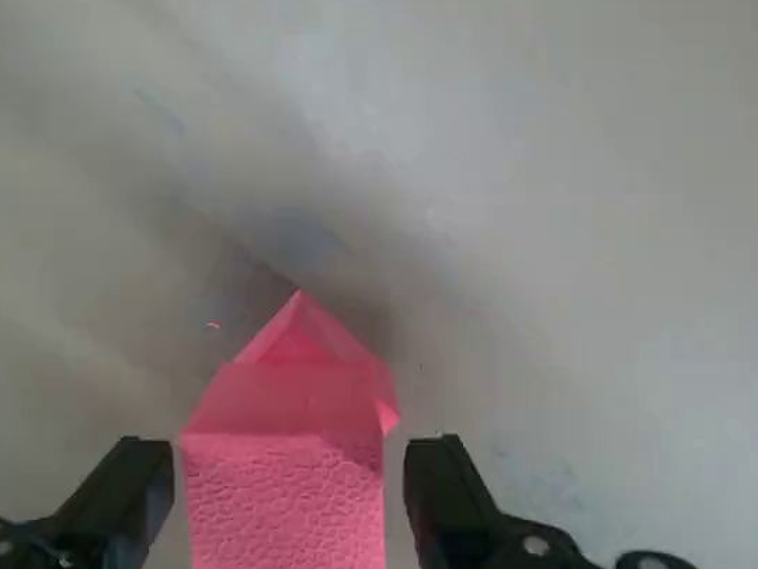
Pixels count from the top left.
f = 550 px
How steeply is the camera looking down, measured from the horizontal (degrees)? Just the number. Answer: 77
